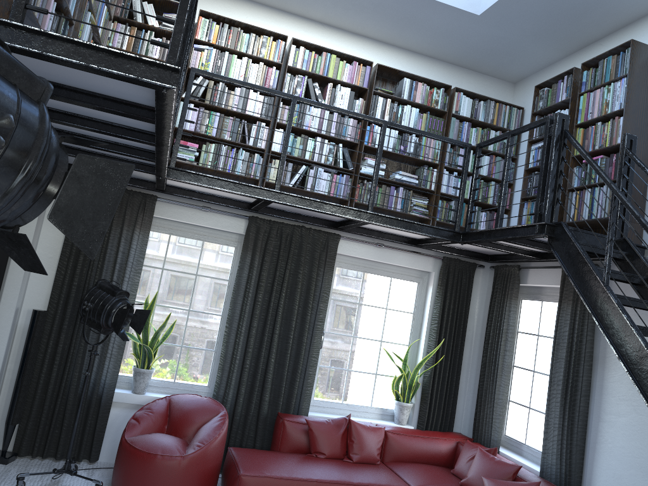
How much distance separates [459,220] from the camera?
5069 mm

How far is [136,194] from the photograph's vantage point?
200 inches

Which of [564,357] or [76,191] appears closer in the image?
[76,191]

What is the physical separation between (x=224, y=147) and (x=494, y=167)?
287cm

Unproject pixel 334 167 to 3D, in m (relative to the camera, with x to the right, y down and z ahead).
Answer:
(0.10, -0.52, 5.47)

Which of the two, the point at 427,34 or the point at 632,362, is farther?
the point at 427,34

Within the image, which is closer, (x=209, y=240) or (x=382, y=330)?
(x=209, y=240)

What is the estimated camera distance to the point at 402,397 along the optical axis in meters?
5.75

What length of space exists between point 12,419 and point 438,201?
428cm

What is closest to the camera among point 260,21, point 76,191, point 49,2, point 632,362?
point 76,191

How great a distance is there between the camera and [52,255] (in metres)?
4.93

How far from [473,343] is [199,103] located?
12.4 ft

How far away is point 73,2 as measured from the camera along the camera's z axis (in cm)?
315

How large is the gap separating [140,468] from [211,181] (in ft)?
7.27

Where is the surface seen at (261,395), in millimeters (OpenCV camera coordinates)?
(-590, 1643, 5257)

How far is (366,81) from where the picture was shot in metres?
5.65

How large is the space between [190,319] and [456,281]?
2762 millimetres

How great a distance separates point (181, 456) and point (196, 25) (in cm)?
370

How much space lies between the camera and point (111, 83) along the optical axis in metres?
2.54

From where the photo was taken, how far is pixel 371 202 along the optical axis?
4.83 meters

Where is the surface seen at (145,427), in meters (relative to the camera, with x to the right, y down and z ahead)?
(-1.45, 1.68, 4.54)

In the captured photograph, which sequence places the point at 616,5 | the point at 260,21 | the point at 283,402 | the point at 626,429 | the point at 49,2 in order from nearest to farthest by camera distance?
the point at 49,2 < the point at 626,429 < the point at 616,5 < the point at 283,402 < the point at 260,21

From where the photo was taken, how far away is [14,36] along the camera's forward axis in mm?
2091
